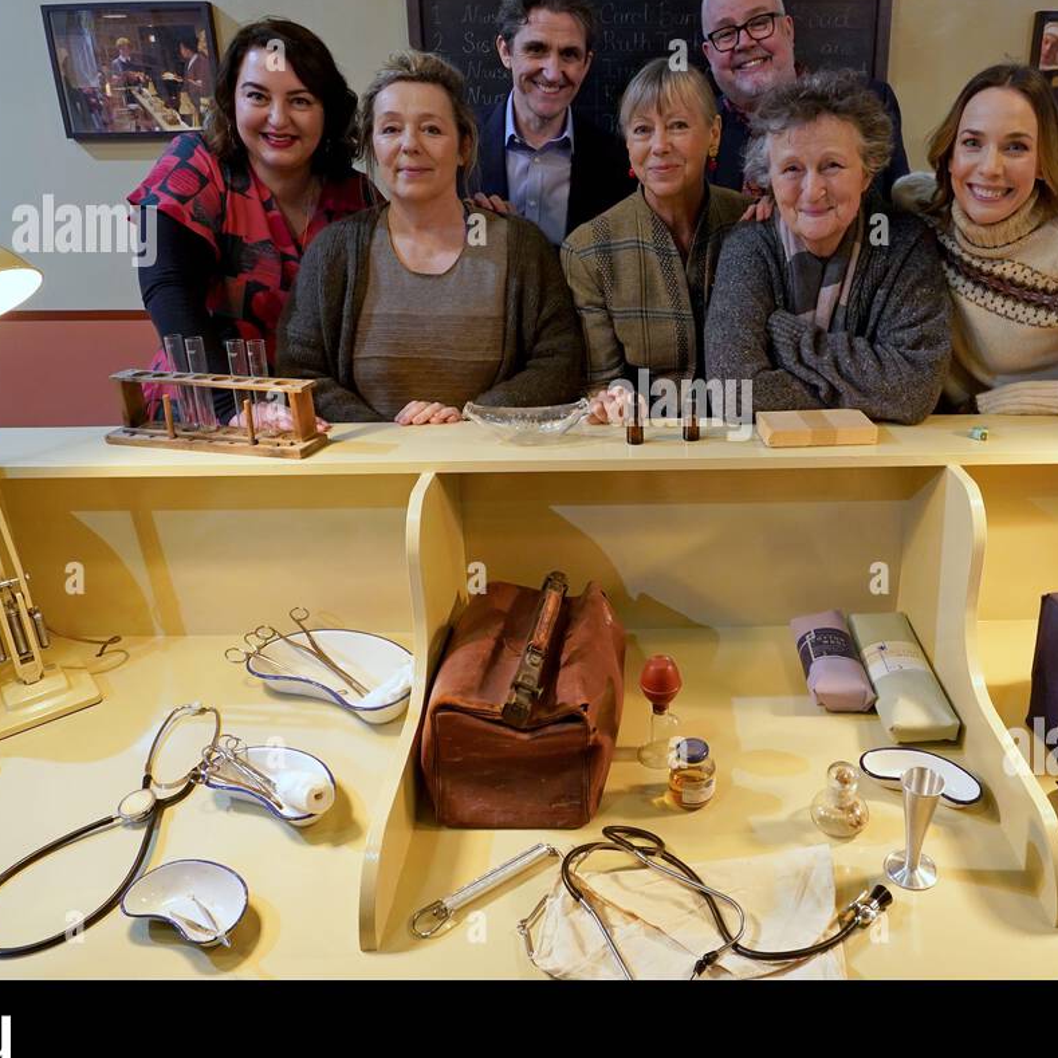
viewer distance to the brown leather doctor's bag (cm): 97.9
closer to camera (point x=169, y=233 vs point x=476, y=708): point x=476, y=708
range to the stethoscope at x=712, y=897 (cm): 92.1
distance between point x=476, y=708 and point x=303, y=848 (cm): 20.5
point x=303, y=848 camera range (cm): 97.4
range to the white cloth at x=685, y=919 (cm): 90.4
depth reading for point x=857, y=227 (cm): 124.8
